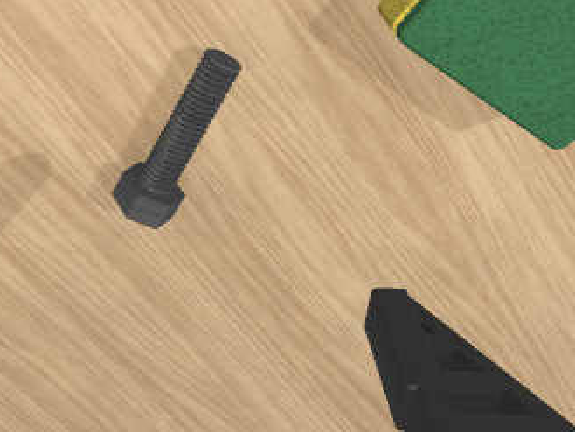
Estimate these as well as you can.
nearest to cam (the spot at x=172, y=95|the spot at x=200, y=348) - the spot at x=172, y=95
camera depth of the spot at x=547, y=142 - 215mm
measured depth of the spot at x=170, y=340 - 277mm
camera range to the spot at x=166, y=14 - 200mm
range to the spot at x=271, y=139 - 231mm
